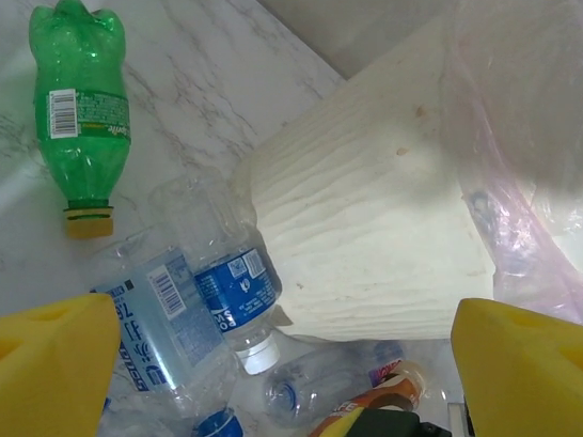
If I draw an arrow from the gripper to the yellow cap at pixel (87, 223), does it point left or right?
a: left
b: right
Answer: a: left
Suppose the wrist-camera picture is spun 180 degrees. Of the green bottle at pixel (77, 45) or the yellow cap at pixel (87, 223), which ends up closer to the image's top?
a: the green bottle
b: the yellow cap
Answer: b: the yellow cap
